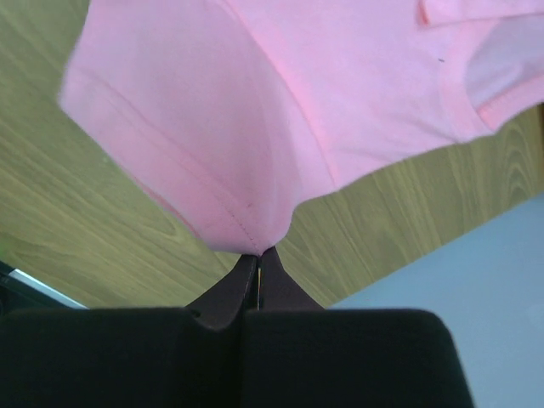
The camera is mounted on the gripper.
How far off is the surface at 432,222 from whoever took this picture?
345 mm.
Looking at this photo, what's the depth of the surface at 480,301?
340 mm.
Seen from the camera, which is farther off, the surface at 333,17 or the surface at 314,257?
The surface at 314,257.
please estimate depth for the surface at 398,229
338 mm.
